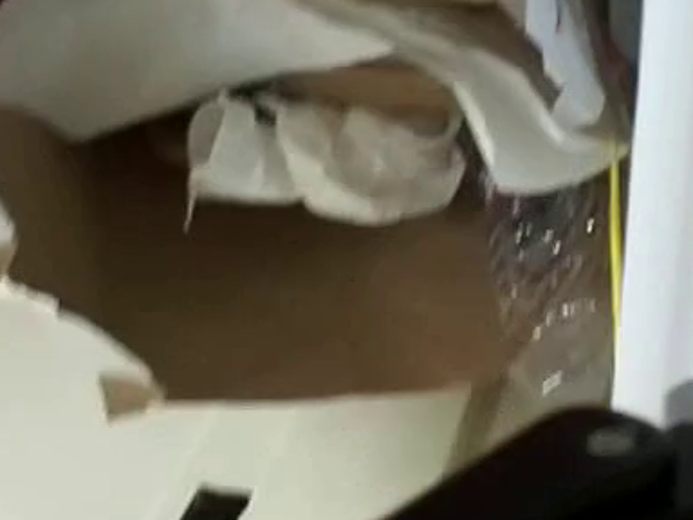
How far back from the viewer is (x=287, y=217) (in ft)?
2.00

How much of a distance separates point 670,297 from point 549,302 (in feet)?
0.92

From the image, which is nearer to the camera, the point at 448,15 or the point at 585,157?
the point at 448,15

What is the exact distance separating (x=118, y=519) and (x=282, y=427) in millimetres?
108

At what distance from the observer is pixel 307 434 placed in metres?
0.73

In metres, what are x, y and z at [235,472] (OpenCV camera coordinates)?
(-0.062, 0.124, 0.806)

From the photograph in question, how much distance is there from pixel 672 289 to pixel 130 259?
0.953 ft

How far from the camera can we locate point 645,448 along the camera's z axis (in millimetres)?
117

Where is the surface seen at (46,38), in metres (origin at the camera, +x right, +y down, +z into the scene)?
(-0.118, -0.090, 0.561)

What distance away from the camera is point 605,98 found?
0.49 metres

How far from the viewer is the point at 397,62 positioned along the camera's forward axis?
58.0 cm

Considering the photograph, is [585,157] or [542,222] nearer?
[585,157]

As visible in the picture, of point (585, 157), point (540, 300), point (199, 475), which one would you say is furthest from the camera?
point (199, 475)

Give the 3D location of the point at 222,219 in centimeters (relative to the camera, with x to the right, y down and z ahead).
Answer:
(-5.2, -1.8, 59.8)

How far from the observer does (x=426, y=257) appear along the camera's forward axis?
0.63 m

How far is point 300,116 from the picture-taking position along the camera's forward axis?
592 millimetres

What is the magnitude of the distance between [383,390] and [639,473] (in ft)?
1.59

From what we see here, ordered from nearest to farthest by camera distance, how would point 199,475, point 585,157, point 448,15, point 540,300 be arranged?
point 448,15
point 585,157
point 540,300
point 199,475

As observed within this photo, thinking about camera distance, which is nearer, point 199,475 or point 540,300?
point 540,300

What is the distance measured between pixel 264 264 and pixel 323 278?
0.091ft

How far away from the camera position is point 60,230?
1.768ft

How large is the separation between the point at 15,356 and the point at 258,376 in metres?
0.38

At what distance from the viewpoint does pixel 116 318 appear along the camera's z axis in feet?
1.81
